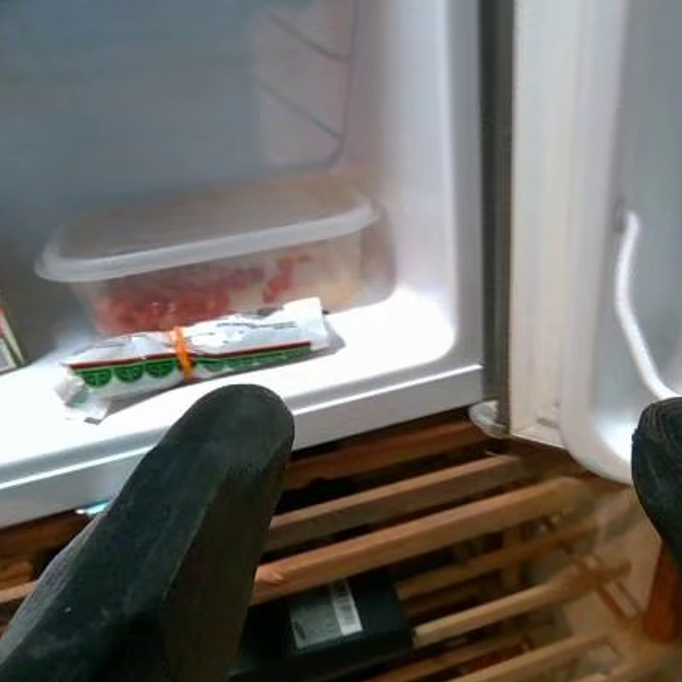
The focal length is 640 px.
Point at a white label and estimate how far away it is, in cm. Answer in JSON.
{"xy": [325, 613], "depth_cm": 41.7}
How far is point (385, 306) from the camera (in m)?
0.372
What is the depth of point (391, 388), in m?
0.330
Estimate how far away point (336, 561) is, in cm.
28.3
